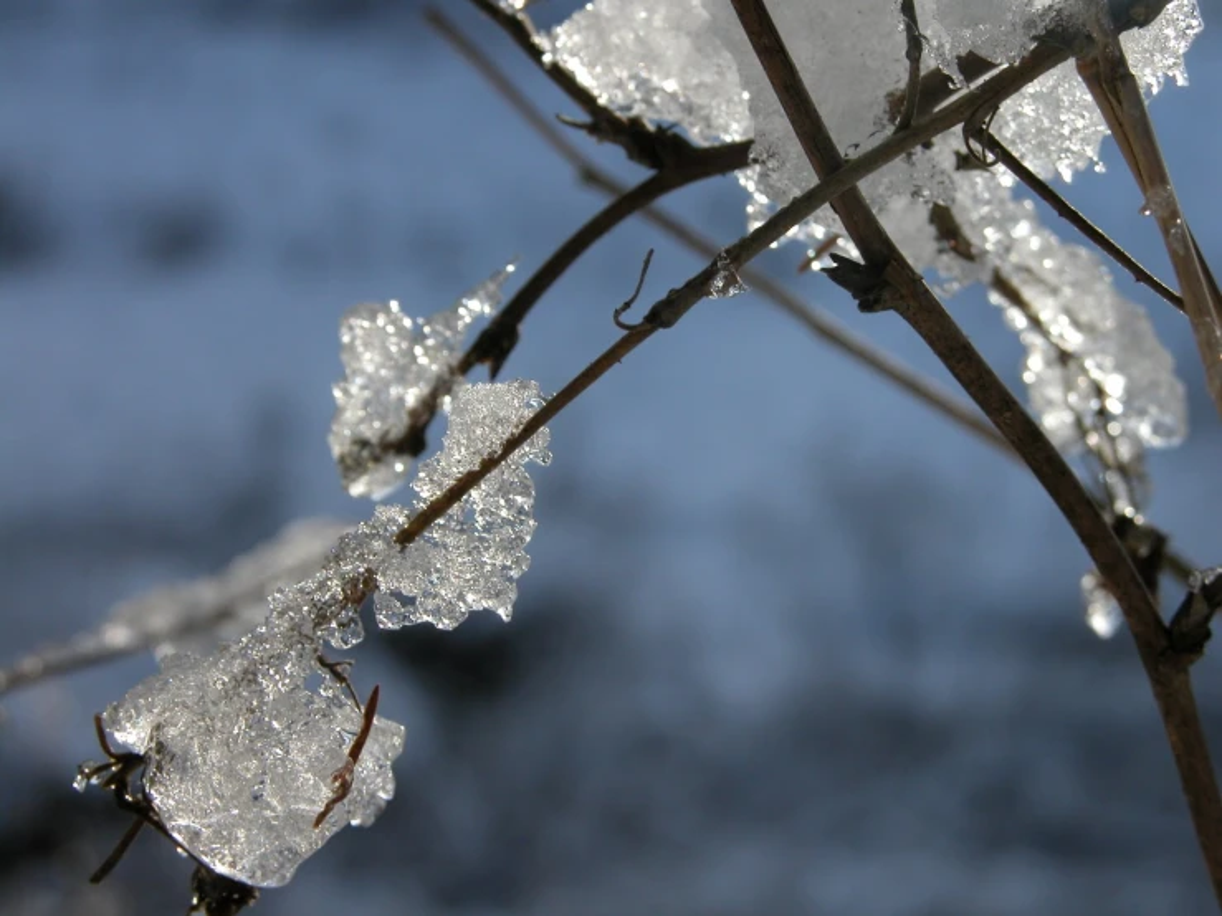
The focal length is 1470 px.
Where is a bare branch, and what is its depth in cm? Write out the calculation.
Location: (1075, 217)
Edges: (978, 136), (1183, 310)
Size in the image = sqrt((1183 - 978)**2 + (310 - 136)**2) = 269 px
Real size ~ 2.8 cm
Depth = focal length * real size / size in the image = 1470 * 2.8 / 269 = 15.3 cm
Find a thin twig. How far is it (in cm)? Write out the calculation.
Location: (738, 260)
Edges: (394, 538), (1055, 48)
Size in the image = sqrt((1055 - 394)**2 + (538 - 48)**2) = 823 px
Real size ~ 8.3 cm
Depth = focal length * real size / size in the image = 1470 * 8.3 / 823 = 14.8 cm
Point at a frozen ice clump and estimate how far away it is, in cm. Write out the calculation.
Location: (253, 754)
Edges: (124, 698), (379, 811)
Size in the image = sqrt((379 - 124)**2 + (811 - 698)**2) = 279 px
Real size ~ 3.2 cm
Depth = focal length * real size / size in the image = 1470 * 3.2 / 279 = 16.9 cm
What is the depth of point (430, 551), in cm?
16.7
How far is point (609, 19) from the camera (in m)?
0.20
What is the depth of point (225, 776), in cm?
16.6
